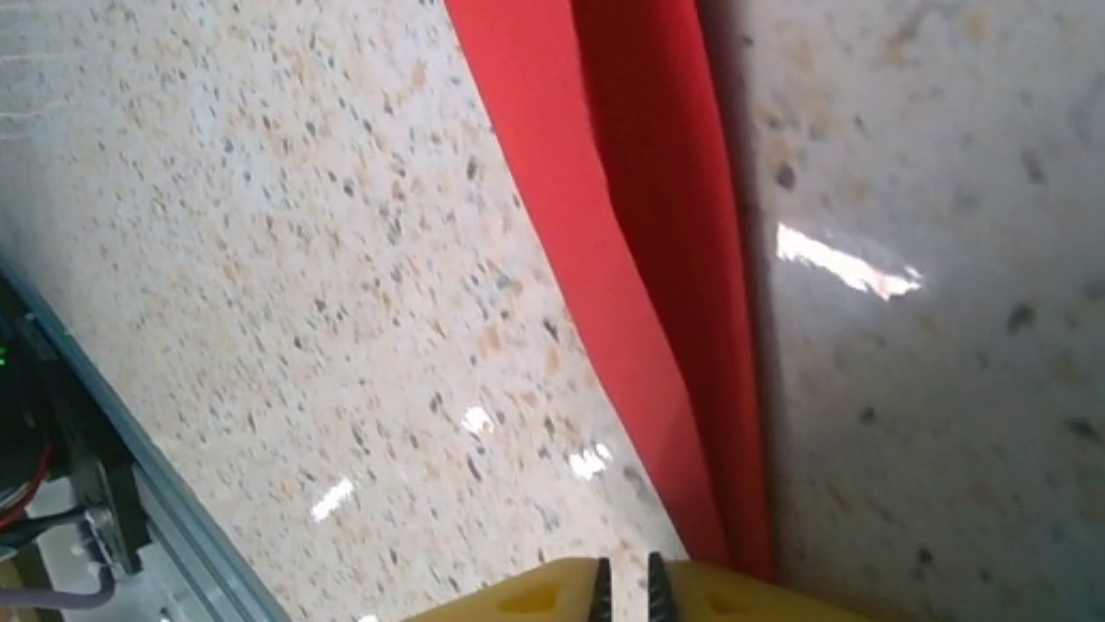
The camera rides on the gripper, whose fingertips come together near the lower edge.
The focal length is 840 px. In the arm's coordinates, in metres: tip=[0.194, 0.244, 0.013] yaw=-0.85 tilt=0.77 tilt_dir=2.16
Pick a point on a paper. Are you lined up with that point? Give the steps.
Paper: pixel (616, 86)
Going straight down, the gripper lands at: (680, 562)
Offset right in the image ≈ 0.000 m
Offset up in the image ≈ 0.056 m
Image right, in the arm's axes = (cos(yaw), sin(yaw)) = (cos(-0.85), sin(-0.85)) = (0.660, -0.751)
Image up, in the arm's axes = (-sin(yaw), cos(yaw)) = (0.751, 0.660)
Move = offset right × image right + offset up × image up = 0.000 × (0.660, -0.751) + 0.056 × (0.751, 0.660) = (0.042, 0.037) m
New position = tip + move = (0.194, 0.244) + (0.042, 0.037) = (0.236, 0.281) m
Distance to move = √(0.042² + 0.037²) = 0.056 m
Lined up (within 0.02 m)? 0.056 ≥ 0.02, so no
